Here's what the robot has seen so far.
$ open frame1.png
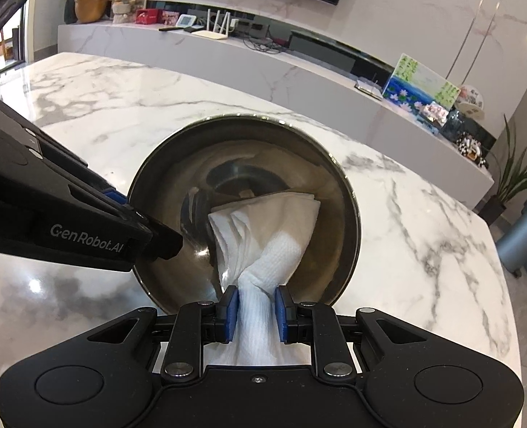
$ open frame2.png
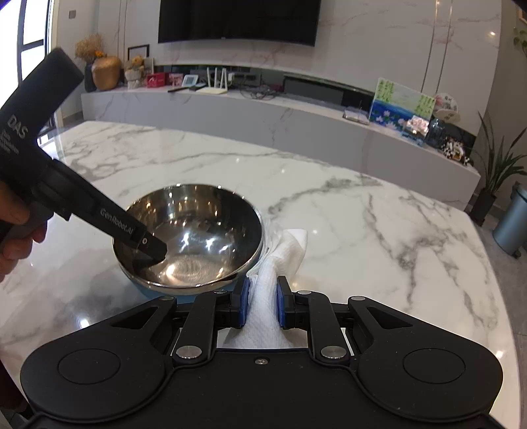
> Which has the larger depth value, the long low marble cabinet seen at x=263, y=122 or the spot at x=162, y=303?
The farther one is the long low marble cabinet seen at x=263, y=122.
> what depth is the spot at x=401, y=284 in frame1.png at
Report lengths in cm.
24 centimeters from the camera.
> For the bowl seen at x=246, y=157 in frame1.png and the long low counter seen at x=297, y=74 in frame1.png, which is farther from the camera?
the long low counter
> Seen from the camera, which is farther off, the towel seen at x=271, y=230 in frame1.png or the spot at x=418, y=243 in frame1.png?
The spot at x=418, y=243 in frame1.png is further.
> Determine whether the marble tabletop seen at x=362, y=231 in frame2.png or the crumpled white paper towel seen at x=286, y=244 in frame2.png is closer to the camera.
The closer one is the crumpled white paper towel.
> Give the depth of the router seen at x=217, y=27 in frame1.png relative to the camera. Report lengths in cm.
That's 135 centimeters.
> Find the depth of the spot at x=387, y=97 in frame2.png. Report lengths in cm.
That's 121 centimeters.
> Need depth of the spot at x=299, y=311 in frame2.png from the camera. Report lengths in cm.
I'd estimate 9 centimeters.
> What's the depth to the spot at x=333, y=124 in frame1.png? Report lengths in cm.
Around 131 centimeters.
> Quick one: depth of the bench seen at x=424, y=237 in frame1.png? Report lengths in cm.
It's 31 centimeters away.
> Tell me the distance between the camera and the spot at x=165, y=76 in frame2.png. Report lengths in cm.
Roughly 162 centimeters from the viewpoint.
